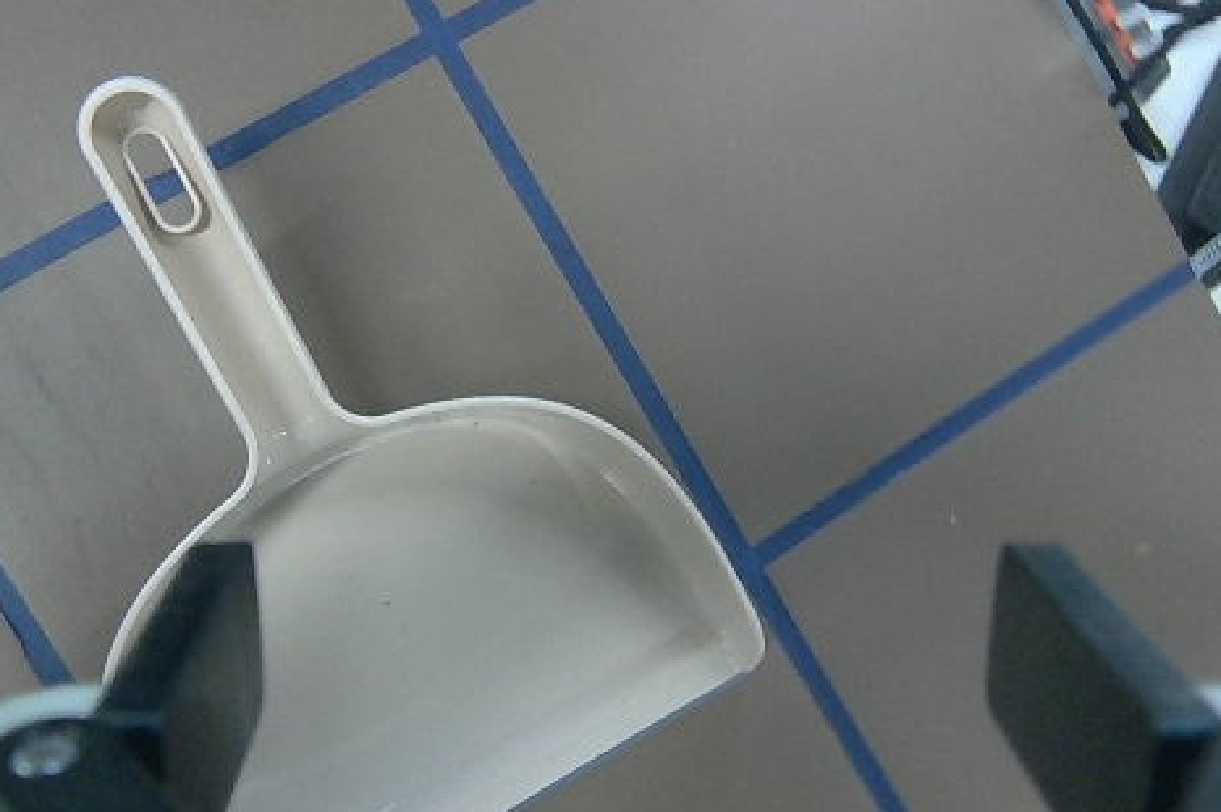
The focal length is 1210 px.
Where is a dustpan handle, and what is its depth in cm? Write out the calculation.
Pixel: (192, 242)
Opposite edges: (110, 81), (304, 455)
Span in the image = √((304 - 110)² + (455 - 81)²) = 421 px
Physical span ≈ 14.3 cm
Distance = focal length × physical span / span in the image = 1210 × 14.3 / 421 = 41.1 cm
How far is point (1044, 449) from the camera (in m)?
0.50
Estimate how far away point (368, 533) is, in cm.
44.6
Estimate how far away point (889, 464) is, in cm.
48.7
